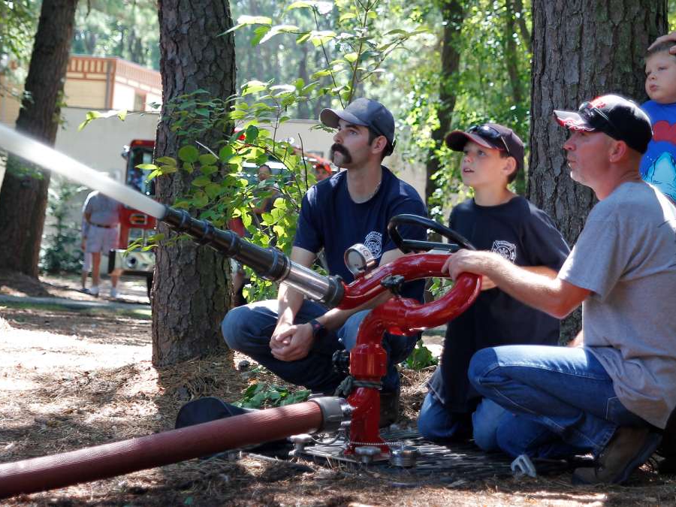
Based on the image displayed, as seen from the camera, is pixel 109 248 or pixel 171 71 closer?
pixel 171 71

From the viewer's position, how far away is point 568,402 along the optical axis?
350 centimetres

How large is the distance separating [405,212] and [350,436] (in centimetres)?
108

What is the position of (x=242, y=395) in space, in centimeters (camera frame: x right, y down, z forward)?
(-51, 77, 526)

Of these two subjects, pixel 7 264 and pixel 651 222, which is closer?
pixel 651 222

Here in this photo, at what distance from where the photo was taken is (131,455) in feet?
10.2

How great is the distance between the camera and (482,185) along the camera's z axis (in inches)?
165

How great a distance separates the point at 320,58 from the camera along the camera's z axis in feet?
214

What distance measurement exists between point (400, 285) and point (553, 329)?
1.00 m

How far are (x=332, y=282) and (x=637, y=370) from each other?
1.11 metres

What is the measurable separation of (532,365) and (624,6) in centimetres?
217

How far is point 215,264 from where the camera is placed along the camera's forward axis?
6.02m

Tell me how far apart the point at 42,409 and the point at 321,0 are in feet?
9.24

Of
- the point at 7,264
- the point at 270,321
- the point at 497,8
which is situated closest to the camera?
the point at 270,321

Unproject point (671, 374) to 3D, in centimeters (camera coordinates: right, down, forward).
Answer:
(115, 42, 334)

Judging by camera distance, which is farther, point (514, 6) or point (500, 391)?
point (514, 6)

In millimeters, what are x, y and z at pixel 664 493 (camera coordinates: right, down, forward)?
(1130, 832, 3348)

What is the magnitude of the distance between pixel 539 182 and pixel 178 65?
238 centimetres

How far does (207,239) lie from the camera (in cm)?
317

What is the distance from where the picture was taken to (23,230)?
586 inches

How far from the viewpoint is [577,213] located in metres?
4.87

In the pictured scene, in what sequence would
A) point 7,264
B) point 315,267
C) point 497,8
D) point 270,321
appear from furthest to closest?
point 497,8, point 7,264, point 315,267, point 270,321

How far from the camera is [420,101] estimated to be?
17.2m
